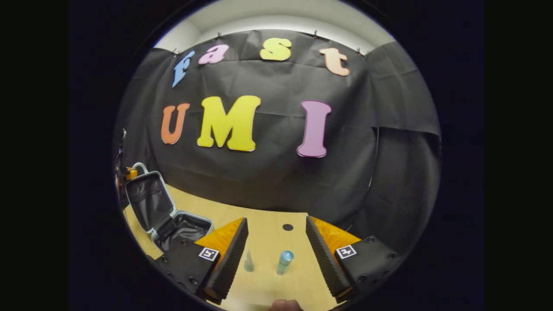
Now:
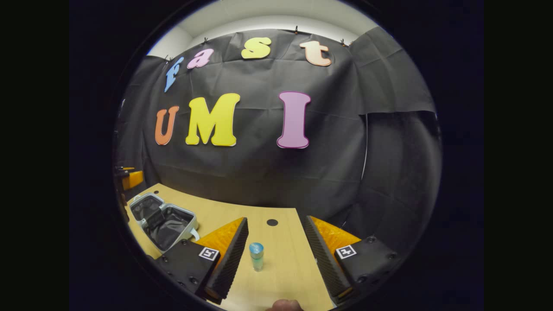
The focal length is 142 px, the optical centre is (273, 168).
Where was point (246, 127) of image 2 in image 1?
[265, 132]
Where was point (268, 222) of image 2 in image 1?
[283, 227]
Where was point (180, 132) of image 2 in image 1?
[191, 132]
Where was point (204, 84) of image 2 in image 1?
[218, 83]
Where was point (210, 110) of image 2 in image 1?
[226, 112]
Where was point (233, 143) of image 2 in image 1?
[252, 148]
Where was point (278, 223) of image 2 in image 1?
[293, 228]
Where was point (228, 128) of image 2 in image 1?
[247, 133]
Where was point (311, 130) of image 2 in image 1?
[328, 139]
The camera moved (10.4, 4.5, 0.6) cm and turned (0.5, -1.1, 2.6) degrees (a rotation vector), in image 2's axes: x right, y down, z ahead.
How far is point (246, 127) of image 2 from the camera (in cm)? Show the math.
Same point in image 1: (265, 132)
Lens distortion: too large to triangulate
Depth ≈ 71.6 cm
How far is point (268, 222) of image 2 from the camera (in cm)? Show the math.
Same point in image 1: (283, 227)
Lens distortion: too large to triangulate
Depth ≈ 67.5 cm
